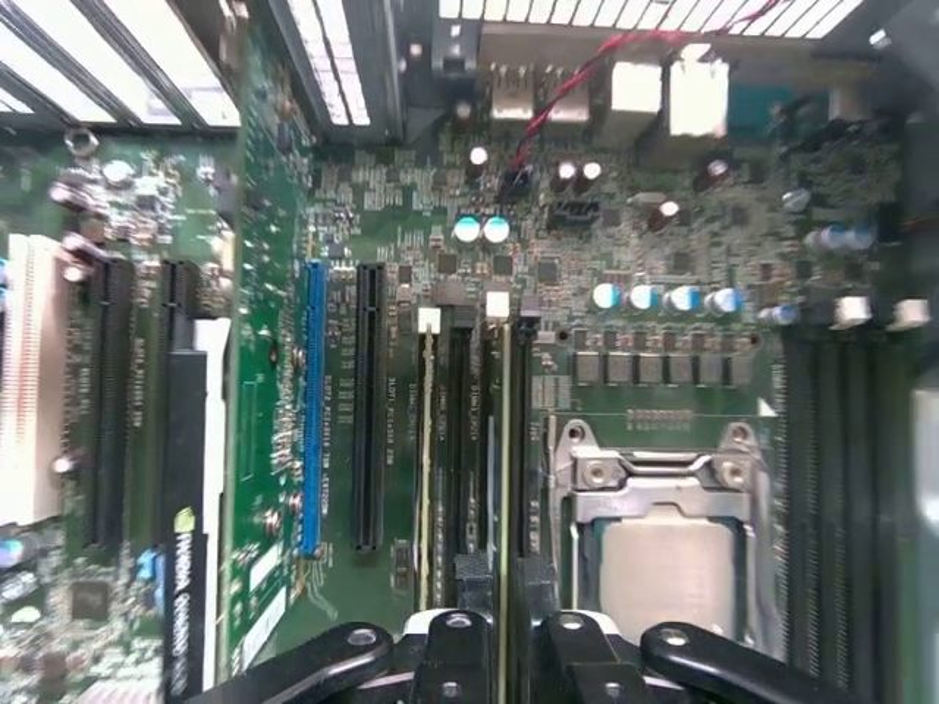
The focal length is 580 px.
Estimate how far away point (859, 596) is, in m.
0.194
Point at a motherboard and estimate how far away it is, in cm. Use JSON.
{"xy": [587, 280], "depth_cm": 19.6}
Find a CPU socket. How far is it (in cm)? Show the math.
Position in the image: (668, 563)
Edges: (552, 538), (772, 535)
Span in pixels = √((772 - 552)² + (538 - 535)²) = 220 px
Real span ≈ 7.5 cm
Distance = focal length × real span / span in pixels = 580 × 7.5 / 220 = 19.8 cm
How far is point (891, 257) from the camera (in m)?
0.203
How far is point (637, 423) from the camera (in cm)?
19.4
